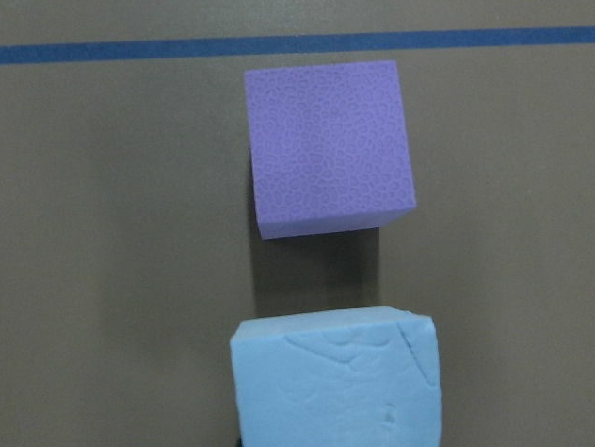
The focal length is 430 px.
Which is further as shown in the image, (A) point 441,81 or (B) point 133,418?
(A) point 441,81

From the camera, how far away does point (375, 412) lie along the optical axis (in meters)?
0.139

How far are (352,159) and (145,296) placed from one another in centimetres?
12.1

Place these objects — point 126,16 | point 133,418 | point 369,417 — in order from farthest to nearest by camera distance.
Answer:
point 126,16
point 133,418
point 369,417

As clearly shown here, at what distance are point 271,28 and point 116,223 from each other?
129 millimetres

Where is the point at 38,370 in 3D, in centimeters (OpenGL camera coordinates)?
(-12.2, -6.9, -20.4)

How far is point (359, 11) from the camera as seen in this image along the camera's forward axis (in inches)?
9.22

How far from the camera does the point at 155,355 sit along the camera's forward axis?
8.19 inches

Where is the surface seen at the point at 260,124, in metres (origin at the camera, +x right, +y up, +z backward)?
(-0.014, 0.037, -0.164)

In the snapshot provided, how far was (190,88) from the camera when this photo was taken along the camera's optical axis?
22.3 cm

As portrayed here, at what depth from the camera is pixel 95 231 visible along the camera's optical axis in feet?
0.697

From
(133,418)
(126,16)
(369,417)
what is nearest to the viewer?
(369,417)

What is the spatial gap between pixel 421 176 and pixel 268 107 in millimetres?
99

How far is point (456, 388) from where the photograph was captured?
21.5cm

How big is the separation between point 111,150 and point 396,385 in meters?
0.172

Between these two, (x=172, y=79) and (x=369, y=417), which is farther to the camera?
(x=172, y=79)

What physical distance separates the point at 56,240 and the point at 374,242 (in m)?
0.156

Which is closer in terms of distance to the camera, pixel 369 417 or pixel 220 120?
pixel 369 417

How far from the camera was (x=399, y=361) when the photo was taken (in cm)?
14.0

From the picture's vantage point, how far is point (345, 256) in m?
0.219

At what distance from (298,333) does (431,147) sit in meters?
0.135

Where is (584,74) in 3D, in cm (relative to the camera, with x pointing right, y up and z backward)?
(15.8, 8.2, -23.8)

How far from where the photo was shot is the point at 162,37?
22.6cm
